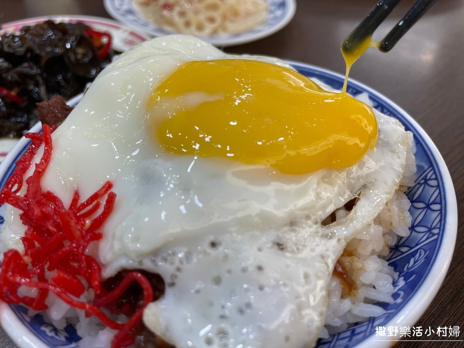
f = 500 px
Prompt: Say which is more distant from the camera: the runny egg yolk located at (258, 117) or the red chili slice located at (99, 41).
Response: The red chili slice.

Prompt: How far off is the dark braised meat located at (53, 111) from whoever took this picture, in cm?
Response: 14.1 cm.

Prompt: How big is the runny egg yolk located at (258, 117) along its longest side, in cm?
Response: 5.5 cm.

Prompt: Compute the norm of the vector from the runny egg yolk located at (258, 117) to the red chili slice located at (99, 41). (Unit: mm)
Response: 145 mm.

